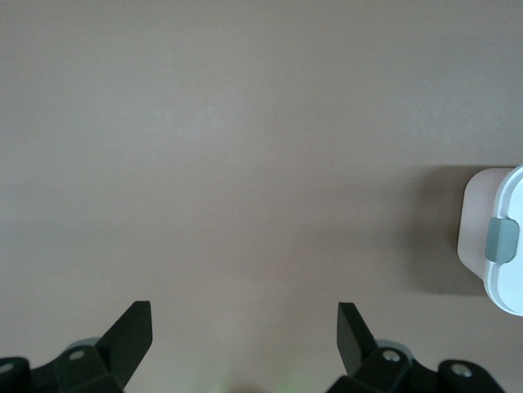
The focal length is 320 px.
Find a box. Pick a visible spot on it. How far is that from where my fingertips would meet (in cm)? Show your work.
Where the fingertips would meet: pixel (244, 320), depth ≈ 16.4 cm
Box: pixel (504, 246), depth ≈ 45.3 cm
Ahead = object depth - fingertip depth = 45.3 - 16.4 = 28.9 cm
Right of the fingertips ≈ 35.8 cm
Down from the fingertips ≈ 0.4 cm
Straight-line distance = √(ahead² + right² + down²) = √(28.9² + 35.8² + 0.4²) = 46.0 cm
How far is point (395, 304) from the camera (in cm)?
64.4
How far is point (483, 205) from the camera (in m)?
0.51
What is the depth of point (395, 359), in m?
0.10
